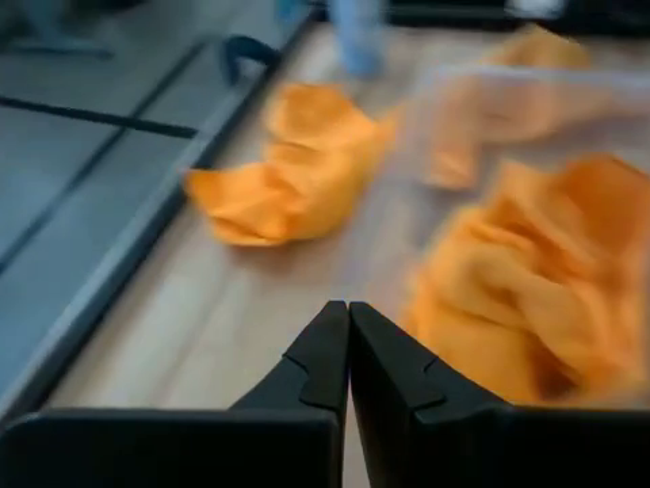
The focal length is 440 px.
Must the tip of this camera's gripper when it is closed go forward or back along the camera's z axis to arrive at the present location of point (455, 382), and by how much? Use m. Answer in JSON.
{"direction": "back", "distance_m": 0.044}

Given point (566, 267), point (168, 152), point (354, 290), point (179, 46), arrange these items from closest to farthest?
point (566, 267), point (354, 290), point (168, 152), point (179, 46)

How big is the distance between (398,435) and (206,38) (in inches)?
112.03

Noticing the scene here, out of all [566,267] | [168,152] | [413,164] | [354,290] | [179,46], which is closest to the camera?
[566,267]

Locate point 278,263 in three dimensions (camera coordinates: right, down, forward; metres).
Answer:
(-0.045, 0.019, 0.421)

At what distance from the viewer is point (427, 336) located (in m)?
0.299

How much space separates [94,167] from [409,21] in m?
1.747

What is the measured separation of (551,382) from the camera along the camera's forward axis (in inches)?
11.26

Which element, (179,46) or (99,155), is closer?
(99,155)

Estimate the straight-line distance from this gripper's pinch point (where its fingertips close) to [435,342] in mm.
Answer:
202

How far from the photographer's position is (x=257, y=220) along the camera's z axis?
40.9cm

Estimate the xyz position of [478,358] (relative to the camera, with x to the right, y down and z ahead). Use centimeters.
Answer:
(9.9, 7.4, 28.6)

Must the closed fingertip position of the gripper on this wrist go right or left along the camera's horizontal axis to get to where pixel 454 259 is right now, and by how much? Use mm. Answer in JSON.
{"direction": "right", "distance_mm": 81}

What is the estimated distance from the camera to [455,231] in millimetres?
338

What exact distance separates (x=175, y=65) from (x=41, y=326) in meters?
1.586

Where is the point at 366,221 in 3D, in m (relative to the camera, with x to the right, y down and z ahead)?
(0.040, -0.022, 0.437)

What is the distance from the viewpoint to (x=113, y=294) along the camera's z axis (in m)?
0.412

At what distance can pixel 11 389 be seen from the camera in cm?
35.8

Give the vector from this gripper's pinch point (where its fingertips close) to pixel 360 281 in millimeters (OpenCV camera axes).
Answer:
(25, 14, 288)

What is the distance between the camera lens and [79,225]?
1.727 meters

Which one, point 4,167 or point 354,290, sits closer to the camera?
point 354,290

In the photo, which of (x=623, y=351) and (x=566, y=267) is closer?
(x=623, y=351)

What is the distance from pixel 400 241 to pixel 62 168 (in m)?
2.034

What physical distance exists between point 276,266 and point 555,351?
9.57 inches

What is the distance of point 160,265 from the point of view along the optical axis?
437 mm

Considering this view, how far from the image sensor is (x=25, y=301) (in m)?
1.525

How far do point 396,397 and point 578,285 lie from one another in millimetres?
266
